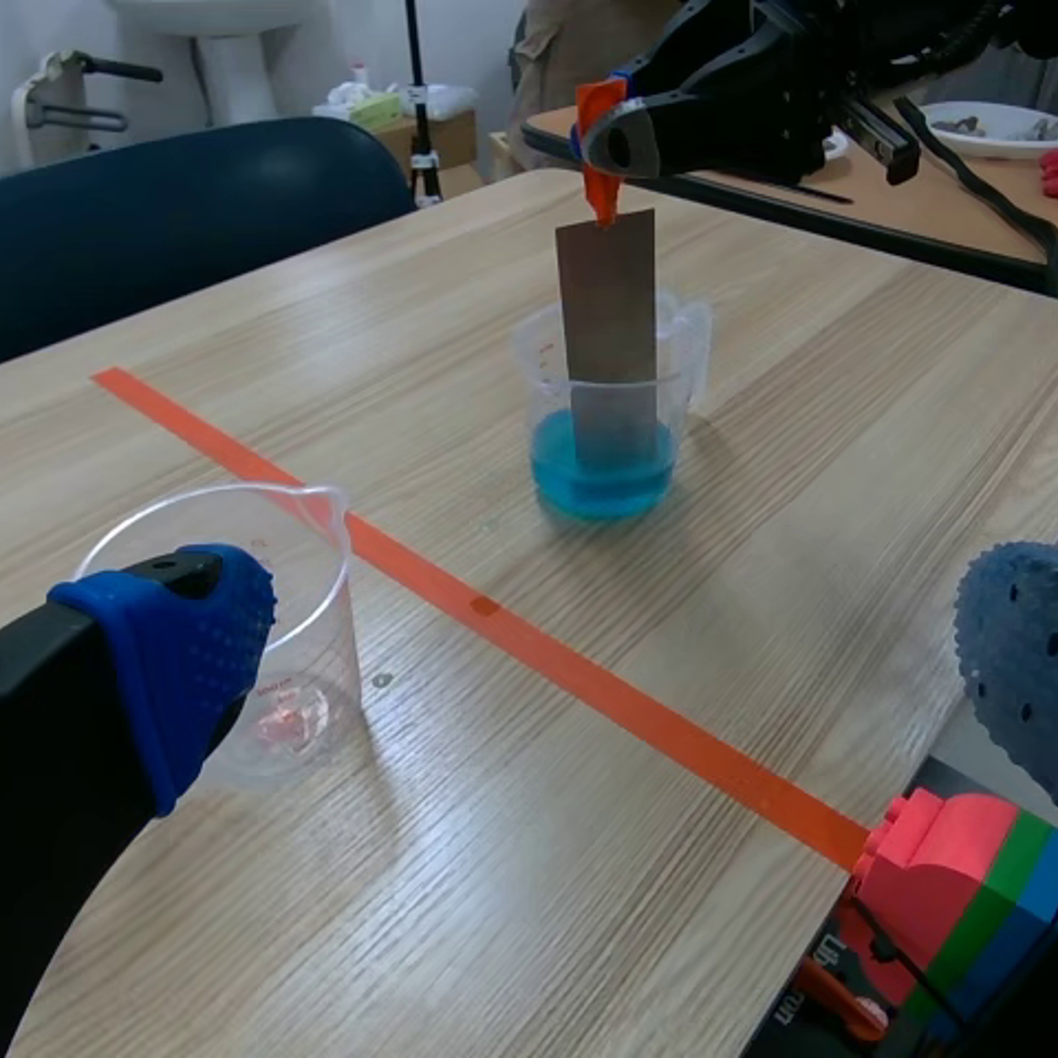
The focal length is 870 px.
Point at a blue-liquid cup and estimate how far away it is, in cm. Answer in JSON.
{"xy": [607, 472], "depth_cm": 42.2}
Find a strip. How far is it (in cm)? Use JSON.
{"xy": [816, 825], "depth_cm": 31.3}
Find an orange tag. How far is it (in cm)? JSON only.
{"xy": [600, 98], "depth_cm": 33.1}
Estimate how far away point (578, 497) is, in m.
0.435
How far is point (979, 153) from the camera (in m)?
0.909
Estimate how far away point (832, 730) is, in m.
0.346
